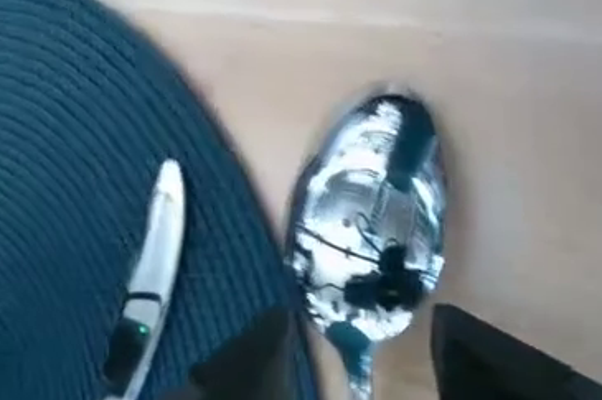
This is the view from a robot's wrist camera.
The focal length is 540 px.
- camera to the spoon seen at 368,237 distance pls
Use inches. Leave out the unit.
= 4.7
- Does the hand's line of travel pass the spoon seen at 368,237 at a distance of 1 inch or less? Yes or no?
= Yes
